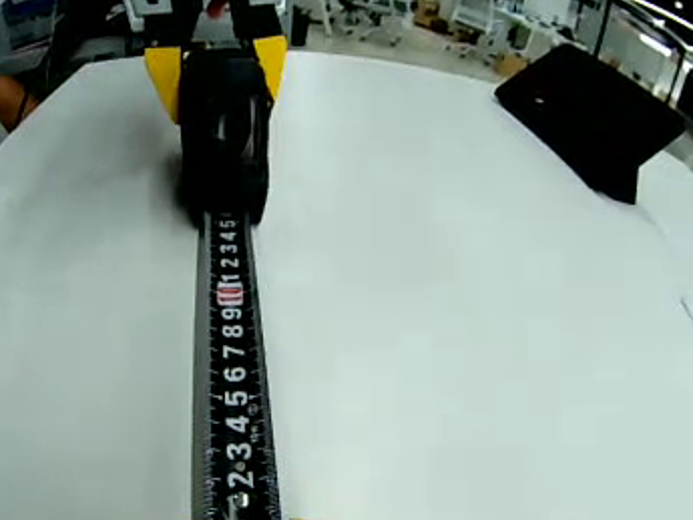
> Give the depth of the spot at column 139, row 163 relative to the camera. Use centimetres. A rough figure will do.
Approximately 26 centimetres
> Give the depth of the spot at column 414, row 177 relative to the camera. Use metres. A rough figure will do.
Approximately 0.30 metres
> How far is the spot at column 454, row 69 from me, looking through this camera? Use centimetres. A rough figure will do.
Approximately 320 centimetres
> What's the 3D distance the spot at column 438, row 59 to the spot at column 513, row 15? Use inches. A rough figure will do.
Approximately 43 inches
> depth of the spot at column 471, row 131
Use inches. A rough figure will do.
Approximately 16 inches
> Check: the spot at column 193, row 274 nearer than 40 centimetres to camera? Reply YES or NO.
YES
